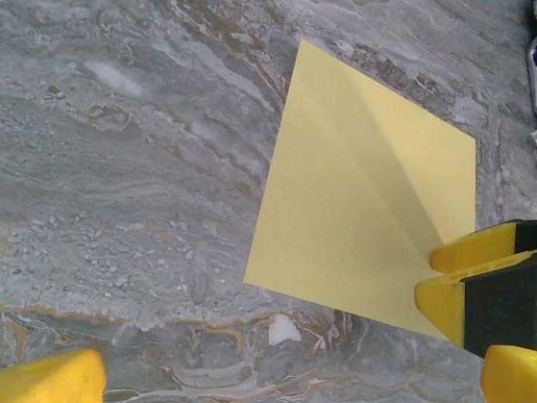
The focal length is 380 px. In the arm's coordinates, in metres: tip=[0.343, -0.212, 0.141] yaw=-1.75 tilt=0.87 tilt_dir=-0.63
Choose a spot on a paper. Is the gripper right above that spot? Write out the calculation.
Paper: pixel (371, 184)
Spot straight below the gripper: (183, 358)
Error right in the picture ≈ 0.132 m
Error up in the picture ≈ 0.125 m
Picture right, in the arm's axes = (cos(yaw), sin(yaw)) = (cos(-1.75), sin(-1.75)) = (-0.178, -0.984)
Picture up, in the arm's axes = (-sin(yaw), cos(yaw)) = (0.984, -0.178)
Move = error right × picture right + error up × picture up = 0.132 × (-0.178, -0.984) + 0.125 × (0.984, -0.178) = (0.100, -0.152) m
Goal = tip + move = (0.343, -0.212) + (0.100, -0.152) = (0.443, -0.364) m
Distance to move = √(0.100² + (-0.152)²) = 0.182 m
Lined up (within 0.02 m)? 0.182 ≥ 0.02, so no
